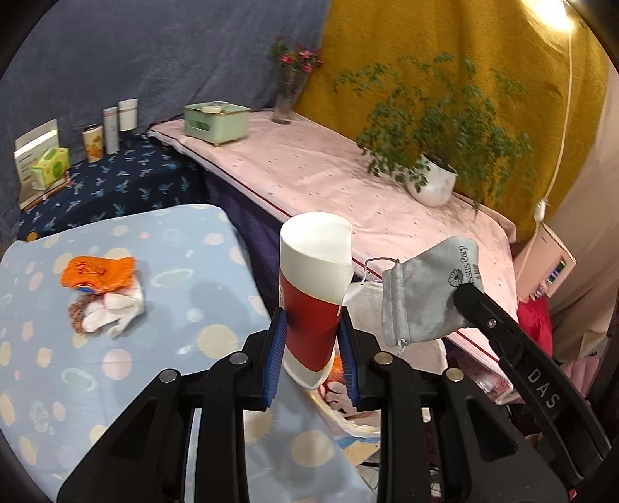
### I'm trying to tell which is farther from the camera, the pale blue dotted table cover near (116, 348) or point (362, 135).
Point (362, 135).

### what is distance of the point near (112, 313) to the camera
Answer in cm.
Around 22.6 cm.

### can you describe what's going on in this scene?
a black gripper is holding a red and white paper cup beside a table with a light blue spotted cover, where an orange and white bundle of cloth-like items sits. behind it are a pink-covered surface with a leafy potted plant, a vase of flowers and a green box, plus a dark patterned surface with some containers. grey and mustard-yellow fabric hangs at the back.

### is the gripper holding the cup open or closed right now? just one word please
closed

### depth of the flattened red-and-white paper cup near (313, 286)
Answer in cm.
Around 10.4 cm.

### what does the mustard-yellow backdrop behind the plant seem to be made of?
it looks like it's made of fabric.

